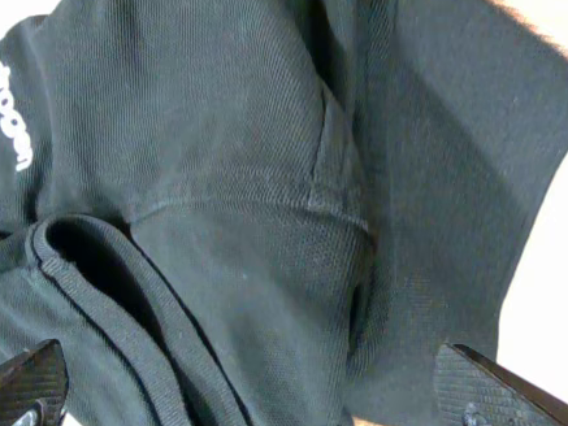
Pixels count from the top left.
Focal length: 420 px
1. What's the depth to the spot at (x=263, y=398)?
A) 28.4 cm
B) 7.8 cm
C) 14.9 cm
C) 14.9 cm
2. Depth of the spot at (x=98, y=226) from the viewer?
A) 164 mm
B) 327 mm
A) 164 mm
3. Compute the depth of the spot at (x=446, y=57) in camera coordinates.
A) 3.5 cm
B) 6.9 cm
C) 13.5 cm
C) 13.5 cm
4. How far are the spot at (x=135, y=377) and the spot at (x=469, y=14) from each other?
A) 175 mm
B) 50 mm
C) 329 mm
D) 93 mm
A) 175 mm
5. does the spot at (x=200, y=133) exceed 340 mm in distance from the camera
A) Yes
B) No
B) No
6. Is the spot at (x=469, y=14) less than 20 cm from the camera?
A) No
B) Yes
B) Yes
